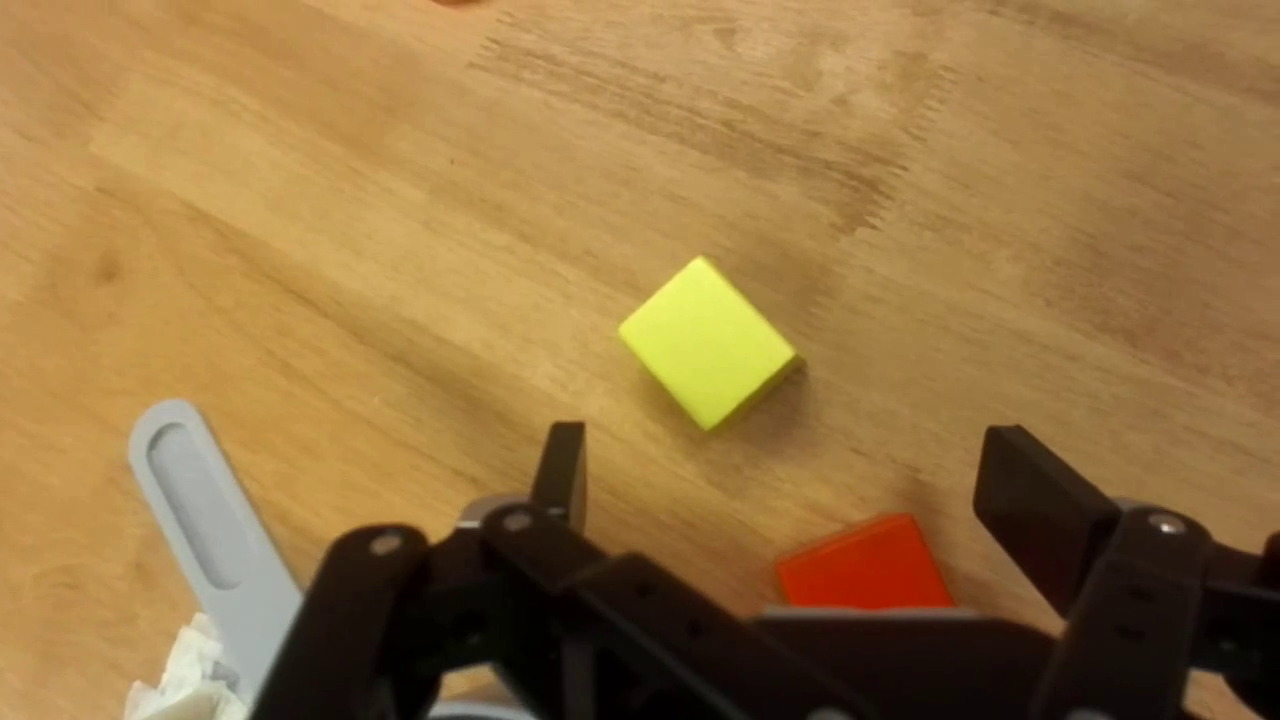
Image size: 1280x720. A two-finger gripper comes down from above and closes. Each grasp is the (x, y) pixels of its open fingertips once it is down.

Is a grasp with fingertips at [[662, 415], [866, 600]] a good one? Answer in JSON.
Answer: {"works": false, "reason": "finger_hits_object"}

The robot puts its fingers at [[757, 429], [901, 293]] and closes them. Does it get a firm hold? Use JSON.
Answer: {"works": false, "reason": "finger_hits_object"}

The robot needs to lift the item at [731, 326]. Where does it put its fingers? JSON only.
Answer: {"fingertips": [[639, 426], [780, 293]]}

